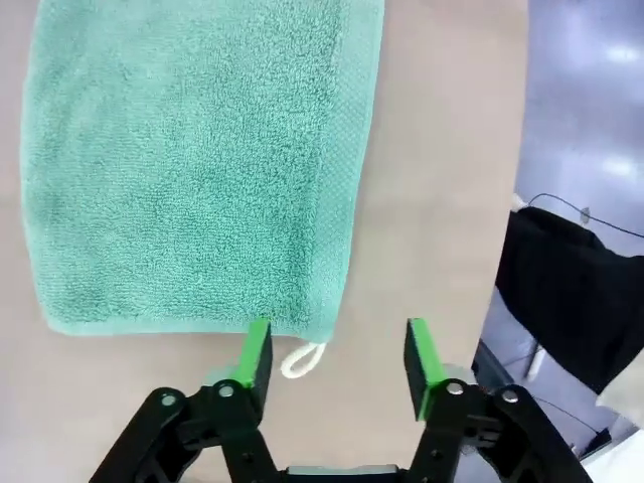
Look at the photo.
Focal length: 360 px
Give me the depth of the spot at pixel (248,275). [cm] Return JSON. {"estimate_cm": 19}
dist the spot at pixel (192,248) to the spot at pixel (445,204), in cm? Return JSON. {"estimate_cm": 15}
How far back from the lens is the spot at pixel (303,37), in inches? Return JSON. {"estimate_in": 7}
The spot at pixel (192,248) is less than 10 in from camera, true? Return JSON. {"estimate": true}
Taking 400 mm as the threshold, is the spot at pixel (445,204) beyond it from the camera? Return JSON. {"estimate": false}
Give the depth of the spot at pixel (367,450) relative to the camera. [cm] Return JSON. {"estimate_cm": 26}
